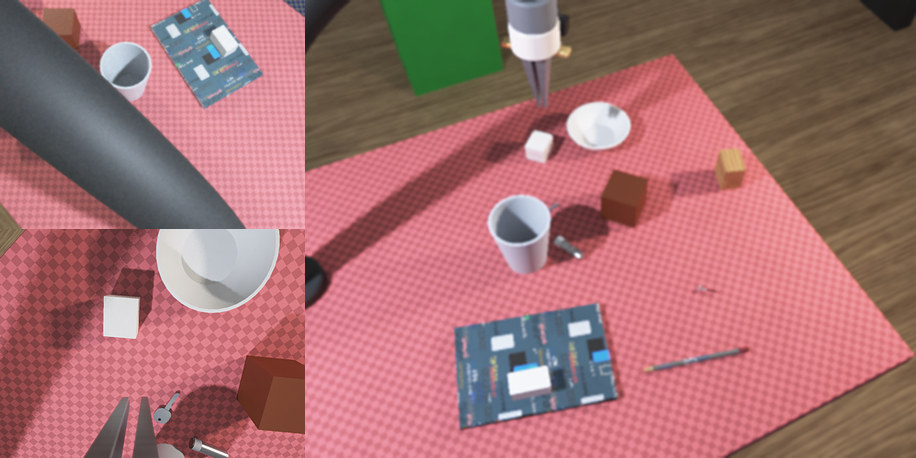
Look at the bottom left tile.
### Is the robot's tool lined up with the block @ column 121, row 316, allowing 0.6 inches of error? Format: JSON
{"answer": false}

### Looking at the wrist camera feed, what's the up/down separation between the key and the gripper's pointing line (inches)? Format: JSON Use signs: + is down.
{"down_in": 3.8}

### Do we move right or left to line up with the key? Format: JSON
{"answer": "right"}

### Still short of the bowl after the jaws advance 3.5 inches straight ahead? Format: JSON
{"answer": true}

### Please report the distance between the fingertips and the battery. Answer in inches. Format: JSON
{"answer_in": 8.0}

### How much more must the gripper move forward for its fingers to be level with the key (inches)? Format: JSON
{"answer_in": 5.2}

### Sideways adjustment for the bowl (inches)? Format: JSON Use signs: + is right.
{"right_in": 2.8}

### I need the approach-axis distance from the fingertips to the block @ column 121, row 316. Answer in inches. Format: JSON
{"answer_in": 4.2}

